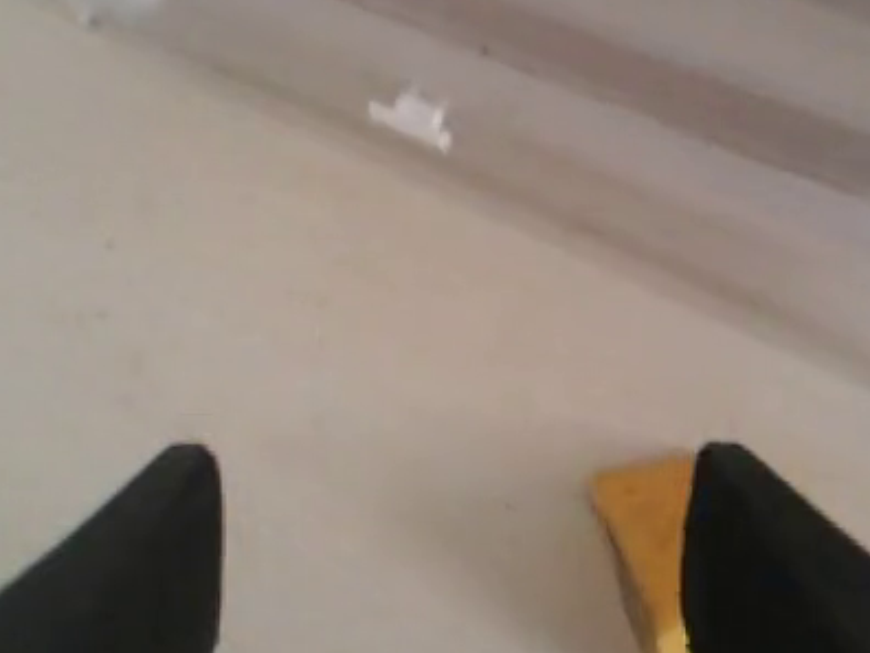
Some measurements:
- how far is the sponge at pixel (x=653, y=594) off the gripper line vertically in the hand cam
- 9.8 centimeters down
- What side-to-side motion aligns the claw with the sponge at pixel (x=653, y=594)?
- 4.6 centimeters to the right
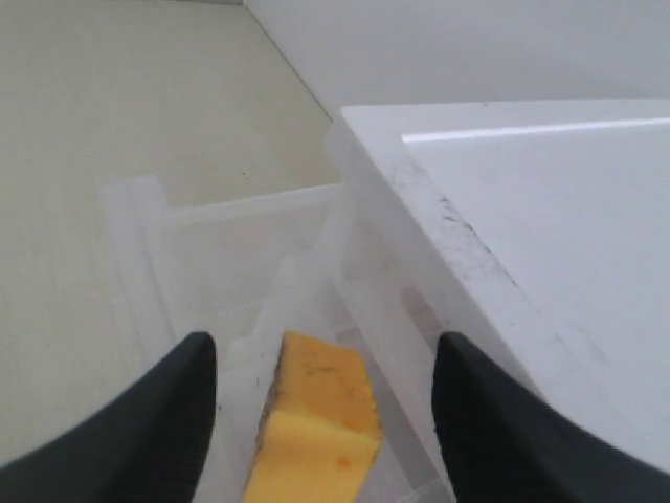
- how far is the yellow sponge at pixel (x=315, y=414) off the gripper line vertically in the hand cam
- 0.6 centimeters down
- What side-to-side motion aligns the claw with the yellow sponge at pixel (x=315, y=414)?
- 0.4 centimeters to the left
